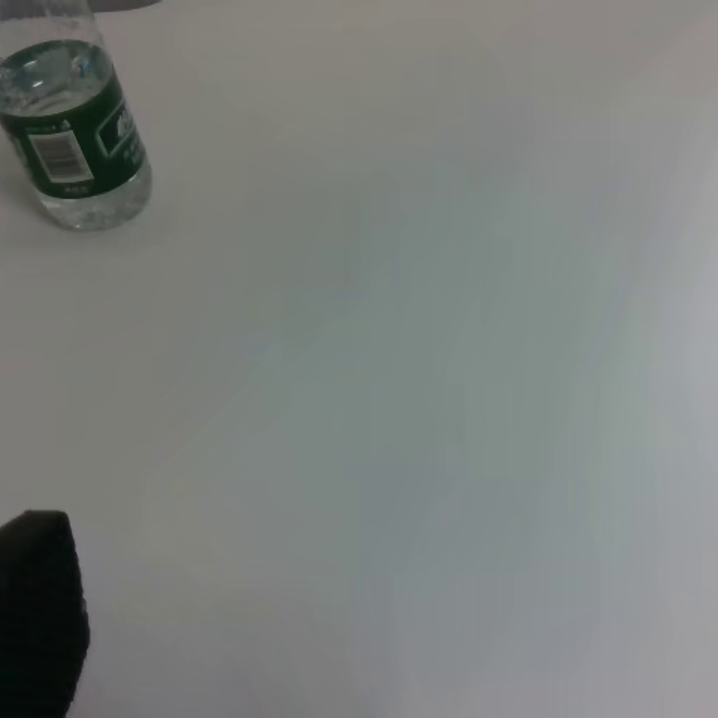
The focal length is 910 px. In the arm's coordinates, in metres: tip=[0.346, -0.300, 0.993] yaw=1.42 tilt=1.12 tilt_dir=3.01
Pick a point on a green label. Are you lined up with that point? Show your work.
Green label: pixel (68, 127)
Going straight down, the gripper lands: below the picture
Gap right in the picture ≈ -0.173 m
Gap up in the picture ≈ 0.313 m
Picture right, in the arm's axes = (cos(yaw), sin(yaw)) = (cos(1.42), sin(1.42)) = (0.150, 0.989)
Picture up, in the arm's axes = (-sin(yaw), cos(yaw)) = (-0.989, 0.150)
Move = gap right × picture right + gap up × picture up = -0.173 × (0.150, 0.989) + 0.313 × (-0.989, 0.150) = (-0.336, -0.124) m
Goal = tip + move = (0.346, -0.300) + (-0.336, -0.124) = (0.010, -0.424) m
Distance to move = √((-0.336)² + (-0.124)²) = 0.358 m
Lined up (within 0.02 m)? 0.358 ≥ 0.02, so no
